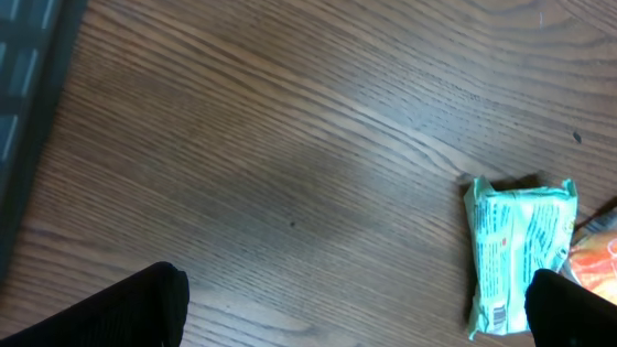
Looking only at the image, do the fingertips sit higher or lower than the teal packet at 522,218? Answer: lower
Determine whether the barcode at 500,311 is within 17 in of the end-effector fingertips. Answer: yes
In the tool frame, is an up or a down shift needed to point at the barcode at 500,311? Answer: down
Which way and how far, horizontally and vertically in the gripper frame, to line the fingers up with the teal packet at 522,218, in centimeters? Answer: 11.4 cm to the right, then 6.9 cm down
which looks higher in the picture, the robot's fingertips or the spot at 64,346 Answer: the robot's fingertips
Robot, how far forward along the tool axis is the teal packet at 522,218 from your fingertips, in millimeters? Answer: 126 mm
